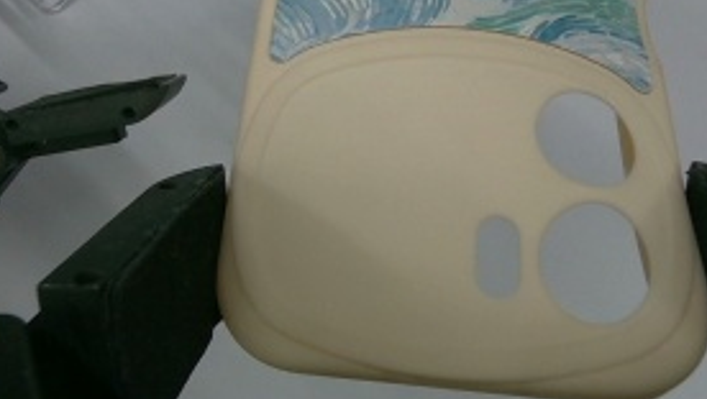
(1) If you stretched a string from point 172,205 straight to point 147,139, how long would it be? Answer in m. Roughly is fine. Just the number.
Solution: 0.23
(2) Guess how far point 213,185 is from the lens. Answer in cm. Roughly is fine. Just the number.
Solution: 8
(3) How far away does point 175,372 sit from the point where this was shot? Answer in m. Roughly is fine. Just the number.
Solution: 0.08
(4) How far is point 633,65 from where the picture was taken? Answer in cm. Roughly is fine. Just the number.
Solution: 8
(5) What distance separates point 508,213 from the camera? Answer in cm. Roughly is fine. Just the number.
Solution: 8
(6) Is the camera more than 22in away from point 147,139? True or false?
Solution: False.
